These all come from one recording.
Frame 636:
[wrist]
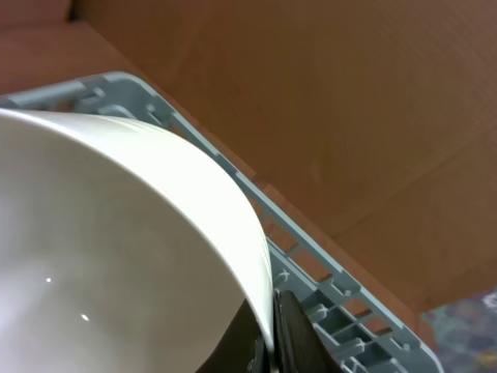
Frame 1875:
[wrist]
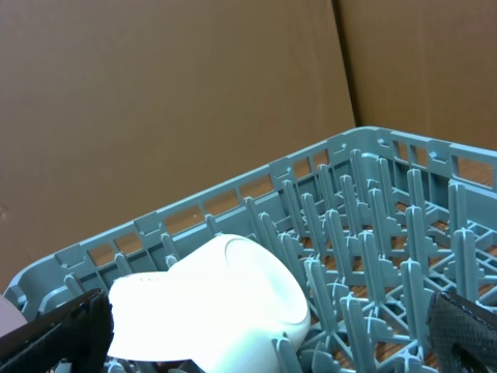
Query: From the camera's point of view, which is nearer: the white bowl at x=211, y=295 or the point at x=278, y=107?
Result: white bowl at x=211, y=295
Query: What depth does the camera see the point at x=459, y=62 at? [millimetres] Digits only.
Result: 470
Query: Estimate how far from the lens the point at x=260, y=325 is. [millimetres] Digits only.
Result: 211
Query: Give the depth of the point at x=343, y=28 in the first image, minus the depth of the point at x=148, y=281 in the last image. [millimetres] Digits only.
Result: 122
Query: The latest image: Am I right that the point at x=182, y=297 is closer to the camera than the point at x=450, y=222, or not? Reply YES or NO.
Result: YES
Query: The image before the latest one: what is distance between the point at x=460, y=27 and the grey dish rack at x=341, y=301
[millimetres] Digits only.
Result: 335
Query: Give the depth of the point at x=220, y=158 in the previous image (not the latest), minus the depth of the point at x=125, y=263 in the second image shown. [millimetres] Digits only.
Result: -57
